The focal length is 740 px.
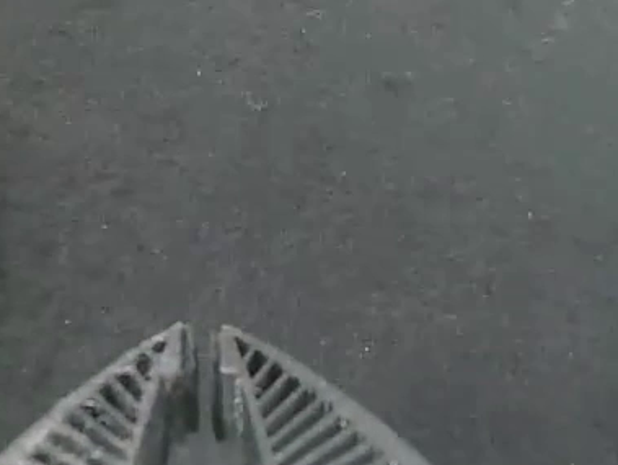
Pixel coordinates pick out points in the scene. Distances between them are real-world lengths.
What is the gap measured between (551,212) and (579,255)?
16 millimetres

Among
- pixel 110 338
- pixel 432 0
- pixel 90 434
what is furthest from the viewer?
pixel 432 0

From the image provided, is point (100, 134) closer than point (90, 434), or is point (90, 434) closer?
point (90, 434)

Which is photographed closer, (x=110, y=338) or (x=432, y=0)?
(x=110, y=338)

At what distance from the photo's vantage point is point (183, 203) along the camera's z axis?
0.240 metres

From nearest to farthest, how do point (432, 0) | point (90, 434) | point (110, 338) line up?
point (90, 434), point (110, 338), point (432, 0)

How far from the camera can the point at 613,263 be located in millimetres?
238

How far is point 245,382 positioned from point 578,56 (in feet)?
0.701

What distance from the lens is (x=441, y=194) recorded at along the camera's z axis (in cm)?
24.6

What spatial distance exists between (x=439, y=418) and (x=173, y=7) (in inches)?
7.00

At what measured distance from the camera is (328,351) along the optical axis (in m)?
0.217

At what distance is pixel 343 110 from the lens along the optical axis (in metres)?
0.261

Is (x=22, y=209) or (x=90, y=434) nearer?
(x=90, y=434)

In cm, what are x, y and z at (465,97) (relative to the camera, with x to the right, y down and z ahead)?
(5.5, -4.8, 26.7)

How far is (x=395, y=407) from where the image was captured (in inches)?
8.30

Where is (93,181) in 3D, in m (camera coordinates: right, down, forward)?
(-0.071, -0.017, 0.242)

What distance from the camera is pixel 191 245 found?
0.232 meters

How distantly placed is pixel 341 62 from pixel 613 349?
13.2 cm

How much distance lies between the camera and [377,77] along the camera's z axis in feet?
0.881

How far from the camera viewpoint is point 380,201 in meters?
0.243

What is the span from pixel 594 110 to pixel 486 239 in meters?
0.068

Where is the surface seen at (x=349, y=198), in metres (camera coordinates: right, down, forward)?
(0.013, -0.011, 0.244)

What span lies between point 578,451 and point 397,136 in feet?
0.373
